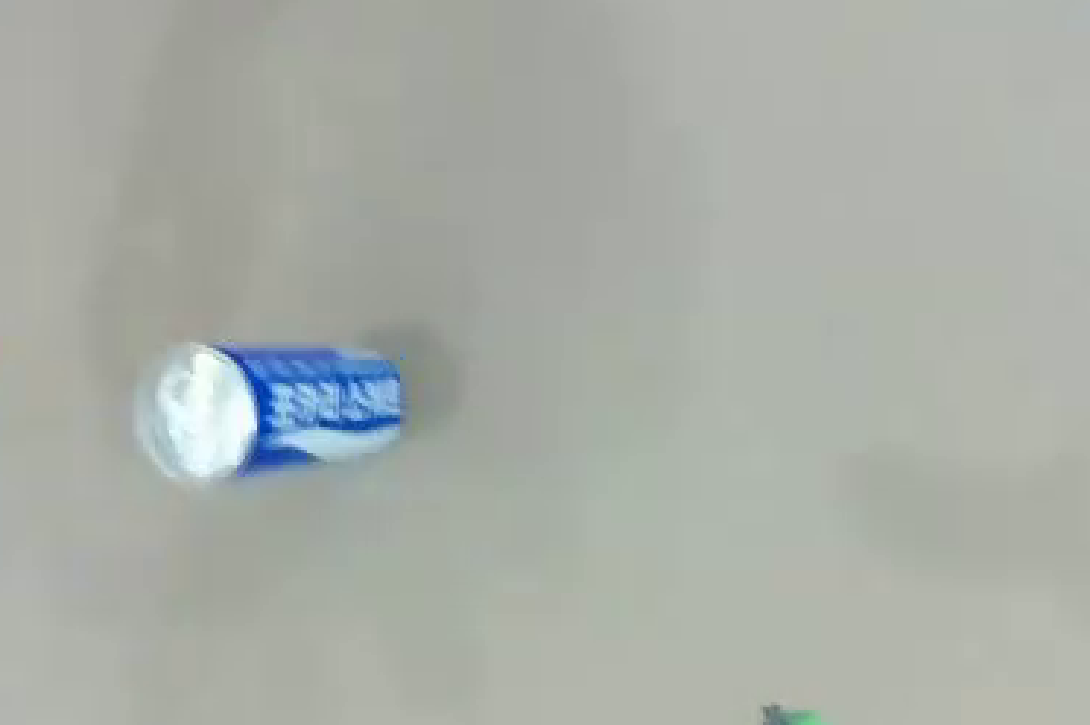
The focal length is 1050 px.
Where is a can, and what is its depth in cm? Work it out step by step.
Pixel: (223, 410)
Endpoints: (270, 349), (270, 469)
Apparent span = 469 - 349 = 120 px
Physical span: about 4.5 cm
Distance from the camera = focal length * physical span / apparent span = 1050 * 4.5 / 120 = 39.4 cm
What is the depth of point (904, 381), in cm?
41.7
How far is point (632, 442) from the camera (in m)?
0.461
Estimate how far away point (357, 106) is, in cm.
48.6
